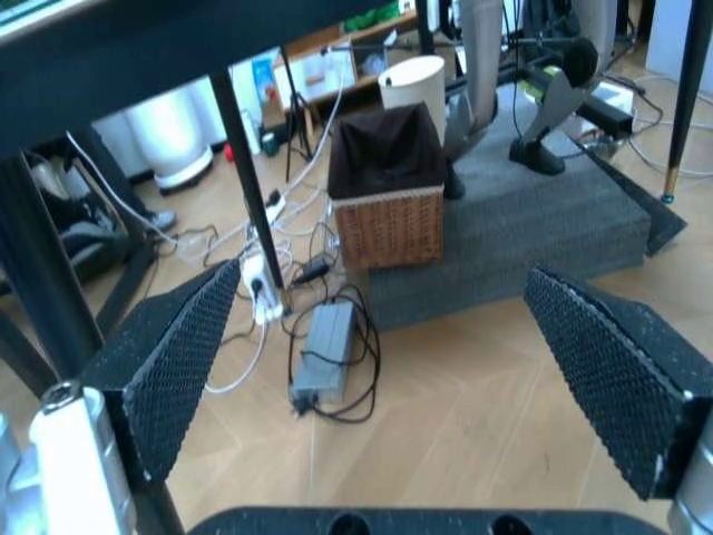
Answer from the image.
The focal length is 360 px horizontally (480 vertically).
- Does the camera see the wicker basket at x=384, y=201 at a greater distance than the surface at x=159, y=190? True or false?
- false
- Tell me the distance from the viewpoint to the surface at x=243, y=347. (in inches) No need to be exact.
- Approximately 50 in.
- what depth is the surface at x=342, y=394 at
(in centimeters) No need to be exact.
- About 101 cm.
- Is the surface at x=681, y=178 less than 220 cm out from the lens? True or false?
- true
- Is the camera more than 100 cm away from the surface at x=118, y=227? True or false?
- true
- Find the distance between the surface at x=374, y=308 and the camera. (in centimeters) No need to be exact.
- It's about 111 cm away.
